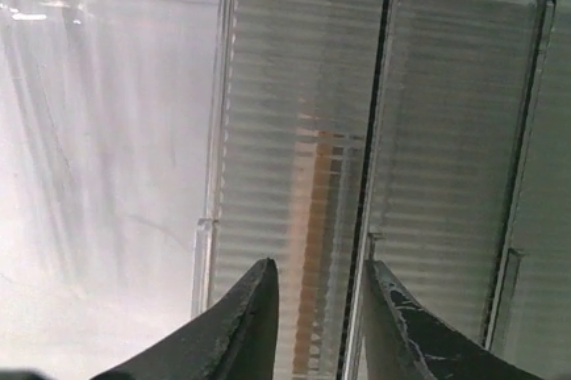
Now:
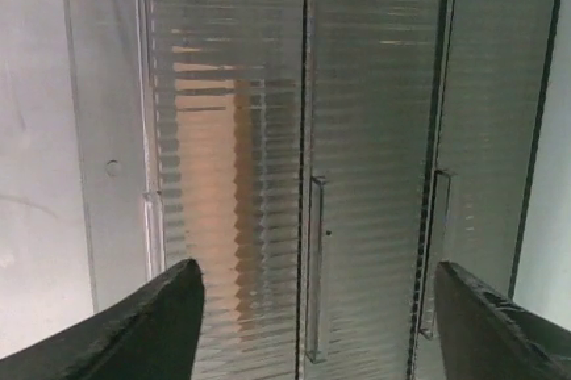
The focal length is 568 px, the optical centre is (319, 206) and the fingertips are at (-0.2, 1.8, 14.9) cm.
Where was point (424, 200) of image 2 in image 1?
[493, 278]
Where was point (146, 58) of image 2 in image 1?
[221, 99]
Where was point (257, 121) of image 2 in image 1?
[338, 171]
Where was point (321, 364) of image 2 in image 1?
out of view
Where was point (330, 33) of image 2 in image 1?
[402, 94]
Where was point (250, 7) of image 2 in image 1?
[328, 64]
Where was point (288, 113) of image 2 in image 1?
[358, 167]
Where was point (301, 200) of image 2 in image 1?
[355, 253]
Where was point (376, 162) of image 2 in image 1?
[440, 228]
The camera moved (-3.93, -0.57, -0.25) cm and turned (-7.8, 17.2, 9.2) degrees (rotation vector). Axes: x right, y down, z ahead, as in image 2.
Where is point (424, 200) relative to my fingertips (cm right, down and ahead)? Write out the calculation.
In image 1: (493, 278)
Lens distortion: small
With the camera's turn undone = (493, 278) rotated by (7.8, -17.2, -9.2) degrees = (320, 185)
Parallax in x = 320 - 424 = -104 px
Pixels from centre = 320 - 319 = 1 px
Depth = (focal length * move right - pixels from centre * move ahead) / parallax = (568 * (-3.93) - 1 * (-0.25)) / (-104) = (-2232.24 - (-0.25)) / (-104) = -2231.99 / (-104) = 21.5 cm
Right of the camera = (x - centre x) * depth / focal length = (424 - 319) * 21.5 / 568 = 4.0 cm
Down from the camera = (y - centre y) * depth / focal length = (200 - 206) * 21.5 / 568 = -0.2 cm
Offset = (right, down, depth) - fingertips = (4.0, -0.2, 21.5) - (-0.2, 1.8, 14.9) = (4.2, -2.0, 6.6) cm
Would closing now pinch that exact spot? no
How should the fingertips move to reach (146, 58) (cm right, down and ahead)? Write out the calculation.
In image 1: (221, 99)
Lens distortion: small
With the camera's turn undone = (221, 99) rotated by (7.8, -17.2, -9.2) degrees = (-3, 34)
Parallax in x = -3 - 146 = -149 px
Pixels from centre = -3 - 319 = -322 px
Depth = (focal length * move right - pixels from centre * move ahead) / parallax = (568 * (-3.93) - (-322) * (-0.25)) / (-149) = (-2232.24 - 80.5) / (-149) = -2312.74 / (-149) = 15.5 cm
Right of the camera = (x - centre x) * depth / focal length = (146 - 319) * 15.5 / 568 = -4.7 cm
Down from the camera = (y - centre y) * depth / focal length = (58 - 206) * 15.5 / 568 = -4.0 cm
Offset = (right, down, depth) - fingertips = (-4.7, -4.0, 15.5) - (-0.2, 1.8, 14.9) = (-4.5, -5.8, 0.6) cm
Would closing now pinch that exact spot? no
